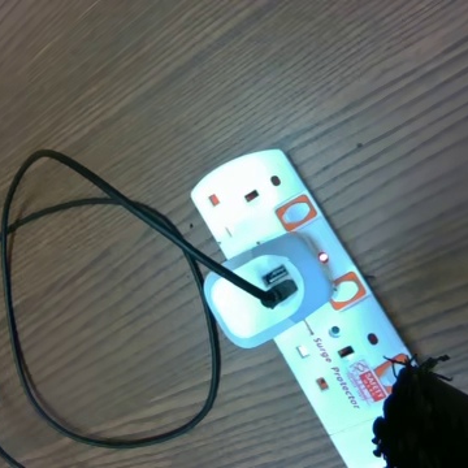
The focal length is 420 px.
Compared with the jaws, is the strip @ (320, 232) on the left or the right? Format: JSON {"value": "right"}
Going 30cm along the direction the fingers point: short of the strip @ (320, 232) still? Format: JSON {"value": false}
